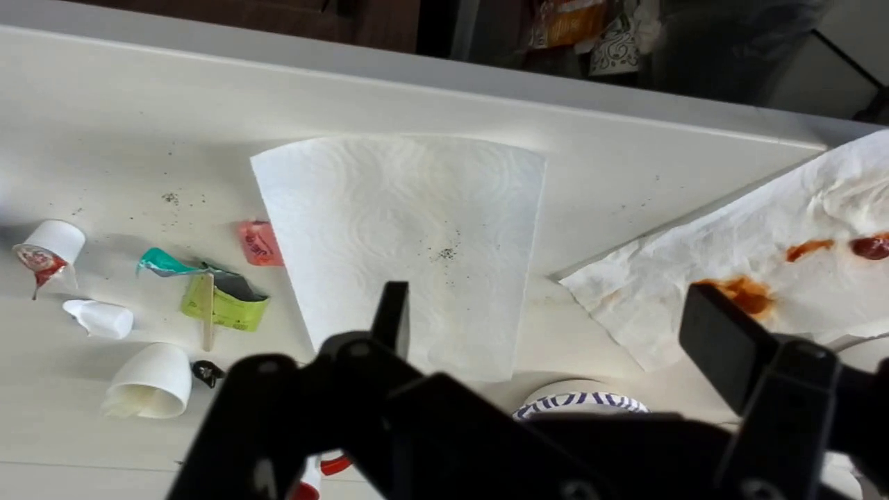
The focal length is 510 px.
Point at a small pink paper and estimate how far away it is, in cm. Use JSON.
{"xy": [260, 243], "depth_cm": 35.5}
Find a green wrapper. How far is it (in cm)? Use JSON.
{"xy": [229, 302], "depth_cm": 39.5}
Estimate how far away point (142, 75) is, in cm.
27.5
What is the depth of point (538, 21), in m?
0.749
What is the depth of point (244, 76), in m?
0.276
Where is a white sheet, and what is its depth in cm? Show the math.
Position in the image: (396, 209)
Opposite edges: (273, 228), (530, 271)
Apparent size = sqrt((530 - 273)**2 + (271 - 228)**2) = 261 px
Real size ~ 17.9 cm
Distance = focal length * real size / apparent size = 510 * 17.9 / 261 = 35.0 cm
